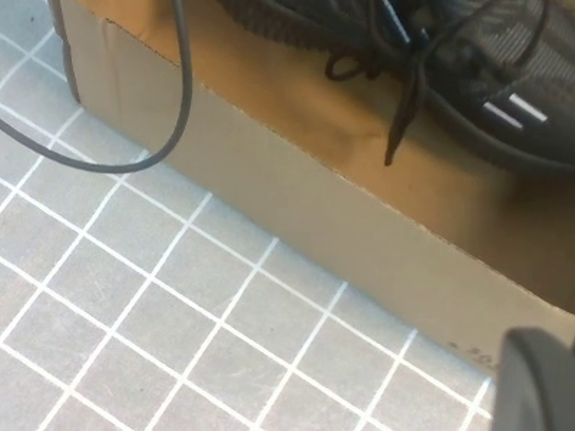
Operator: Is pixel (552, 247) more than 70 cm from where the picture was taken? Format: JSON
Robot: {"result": false}
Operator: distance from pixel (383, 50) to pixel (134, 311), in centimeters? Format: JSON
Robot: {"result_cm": 20}
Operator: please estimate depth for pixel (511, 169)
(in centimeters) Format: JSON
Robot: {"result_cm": 50}
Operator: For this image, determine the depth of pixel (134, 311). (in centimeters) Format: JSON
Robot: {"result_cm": 49}
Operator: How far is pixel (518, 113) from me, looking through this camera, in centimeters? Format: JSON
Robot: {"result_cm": 46}
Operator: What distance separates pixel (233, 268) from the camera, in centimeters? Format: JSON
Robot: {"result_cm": 50}
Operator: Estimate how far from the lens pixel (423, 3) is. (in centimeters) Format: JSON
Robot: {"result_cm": 44}
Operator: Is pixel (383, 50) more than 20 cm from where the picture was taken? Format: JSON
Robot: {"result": true}
